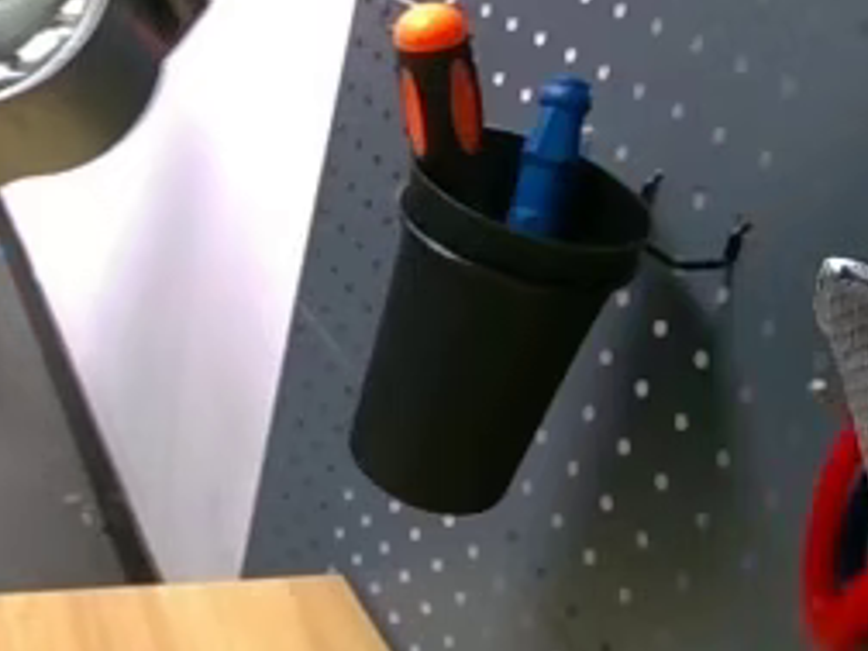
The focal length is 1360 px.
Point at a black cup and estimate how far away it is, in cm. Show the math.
Location: (487, 308)
Endpoints: (392, 290), (571, 362)
Apparent size = √((571 − 392)² + (362 − 290)²) = 193 px
Actual size ≈ 6.3 cm
Distance = focal length × actual size ÷ apparent size = 1360 × 6.3 ÷ 193 = 44.4 cm
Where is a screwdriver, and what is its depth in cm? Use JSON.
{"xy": [442, 98], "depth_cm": 41.9}
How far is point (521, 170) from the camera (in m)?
0.464
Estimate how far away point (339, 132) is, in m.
0.755
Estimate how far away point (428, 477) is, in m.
0.473
